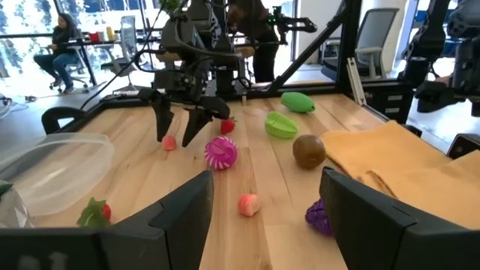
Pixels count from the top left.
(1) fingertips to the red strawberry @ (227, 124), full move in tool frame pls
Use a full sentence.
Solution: The hand-frame displacement from the fingertips to the red strawberry @ (227, 124) is 4.4 cm to the left, 9.9 cm down and 41.6 cm forward.
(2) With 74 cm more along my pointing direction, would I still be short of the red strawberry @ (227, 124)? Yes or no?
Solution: No
